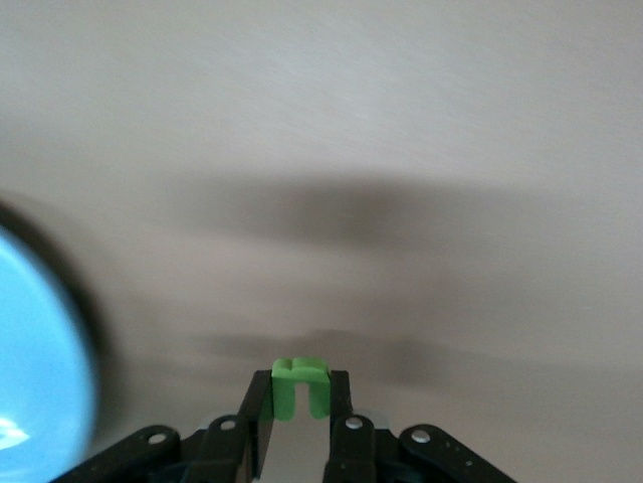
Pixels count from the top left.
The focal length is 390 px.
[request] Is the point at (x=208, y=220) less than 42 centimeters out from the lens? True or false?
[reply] True
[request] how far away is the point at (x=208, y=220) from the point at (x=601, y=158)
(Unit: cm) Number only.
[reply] 18.3
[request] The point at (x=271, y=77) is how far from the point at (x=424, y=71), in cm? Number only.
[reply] 6.7
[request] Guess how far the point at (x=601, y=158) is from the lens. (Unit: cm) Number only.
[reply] 17.1
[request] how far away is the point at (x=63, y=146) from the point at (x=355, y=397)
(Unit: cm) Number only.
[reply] 19.4
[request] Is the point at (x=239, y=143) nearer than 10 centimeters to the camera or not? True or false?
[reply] False
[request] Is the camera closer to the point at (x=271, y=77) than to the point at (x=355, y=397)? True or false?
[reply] True
